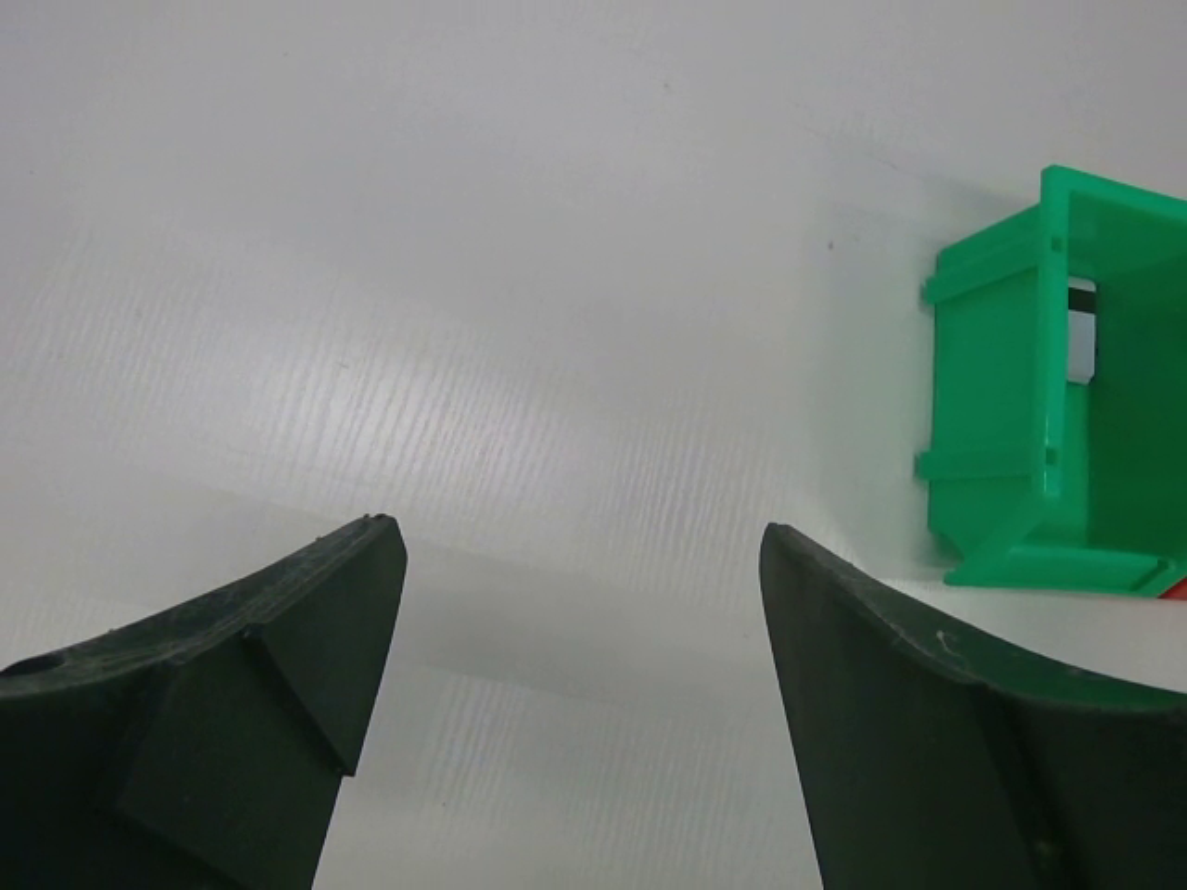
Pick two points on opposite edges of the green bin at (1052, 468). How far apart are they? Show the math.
Actual size ~ 18.8 cm
Opposite edges: (1051, 167), (1051, 586)
Size in the image = 586 - 167 = 419 px
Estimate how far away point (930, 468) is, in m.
0.355
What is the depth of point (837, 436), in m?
0.352
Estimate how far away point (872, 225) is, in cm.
36.9
